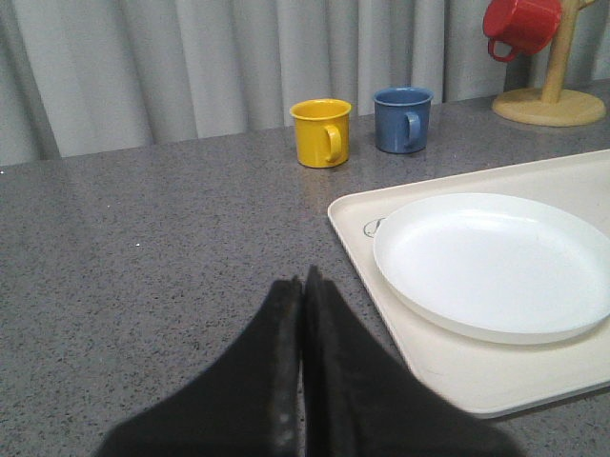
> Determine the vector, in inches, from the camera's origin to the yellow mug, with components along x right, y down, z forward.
(0.7, -4.1, 22.0)
